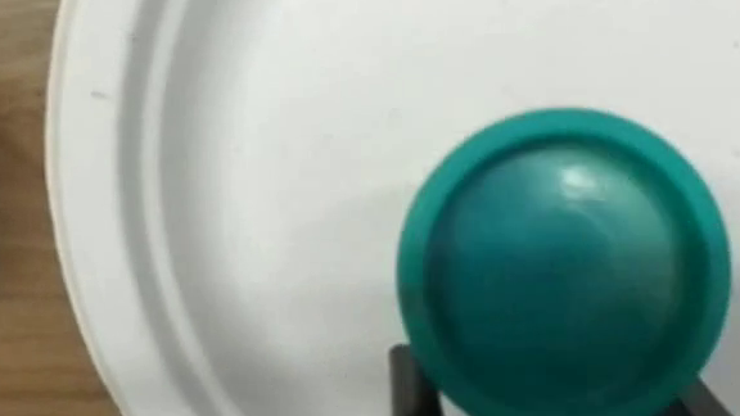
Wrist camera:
Q1. i need the depth for the point at (258, 315)
Give it in mm.
A1. around 203 millimeters

Q2. how far away is the point at (297, 326) from the point at (145, 283)
Give it in mm.
A2. around 34 millimeters

Q3. 100 millimeters — is the point at (297, 329) closer than that to the camera? Reply YES or NO.
A3. NO

Q4. How far into the scene is the point at (297, 326), counting from the camera in mm?
A4. around 204 millimeters

